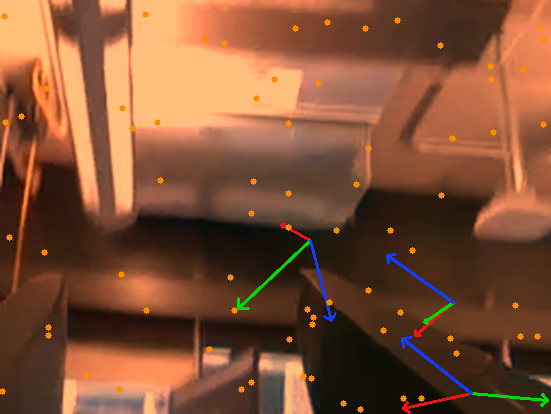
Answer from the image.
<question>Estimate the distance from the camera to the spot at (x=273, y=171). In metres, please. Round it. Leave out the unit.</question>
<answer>3.4</answer>
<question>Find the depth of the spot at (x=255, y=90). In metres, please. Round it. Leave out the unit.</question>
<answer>2.7</answer>
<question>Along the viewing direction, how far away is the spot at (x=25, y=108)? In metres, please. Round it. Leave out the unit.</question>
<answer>3.5</answer>
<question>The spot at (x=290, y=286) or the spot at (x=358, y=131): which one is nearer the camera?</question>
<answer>spot at (x=358, y=131)</answer>
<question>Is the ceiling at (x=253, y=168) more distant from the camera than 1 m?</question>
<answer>Yes.</answer>
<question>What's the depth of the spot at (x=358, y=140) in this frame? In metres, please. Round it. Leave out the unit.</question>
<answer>3.1</answer>
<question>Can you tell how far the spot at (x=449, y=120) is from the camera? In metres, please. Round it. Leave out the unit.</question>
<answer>3.5</answer>
